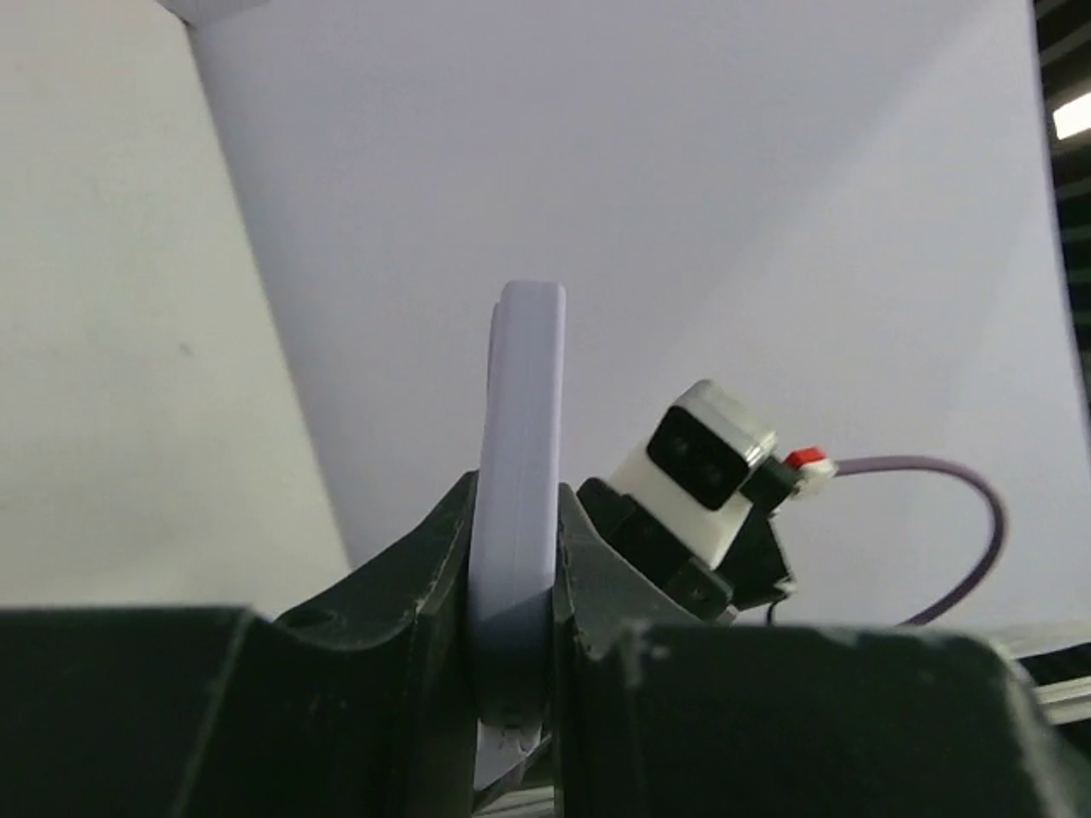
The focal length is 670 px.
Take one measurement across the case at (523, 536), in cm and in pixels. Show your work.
Actual size ≈ 1.2 cm
Edge pixels: (472, 535), (554, 538)
Size in the image = √((554 − 472)² + (538 − 535)²) = 82 px
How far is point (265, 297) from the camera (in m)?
0.76
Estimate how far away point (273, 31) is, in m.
0.78
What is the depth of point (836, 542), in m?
0.83
